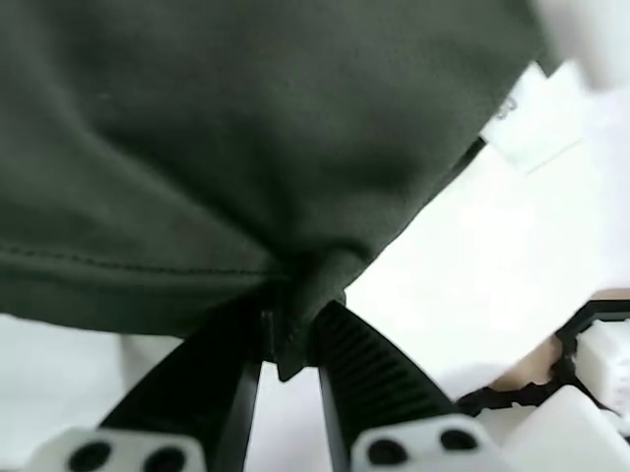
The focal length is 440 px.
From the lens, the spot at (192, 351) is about 101 millimeters away.
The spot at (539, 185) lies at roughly 127 millimeters from the camera.
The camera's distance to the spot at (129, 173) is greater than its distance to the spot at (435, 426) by 26 millimeters.
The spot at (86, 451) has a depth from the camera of 72 millimeters.
